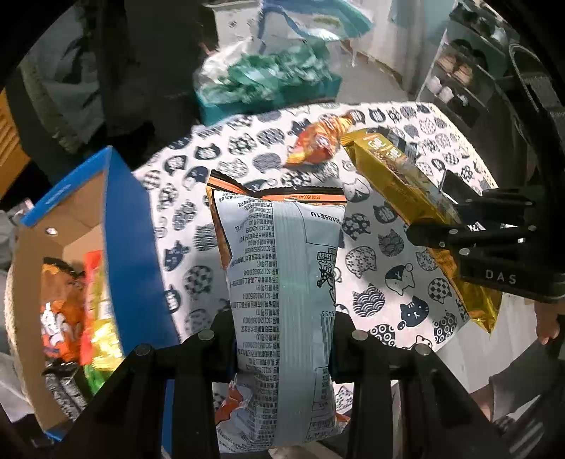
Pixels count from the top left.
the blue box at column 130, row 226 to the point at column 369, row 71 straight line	1715 mm
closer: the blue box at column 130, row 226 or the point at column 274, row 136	the blue box at column 130, row 226
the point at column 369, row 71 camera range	1122 mm
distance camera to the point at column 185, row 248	230 mm
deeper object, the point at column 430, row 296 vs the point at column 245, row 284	the point at column 430, row 296
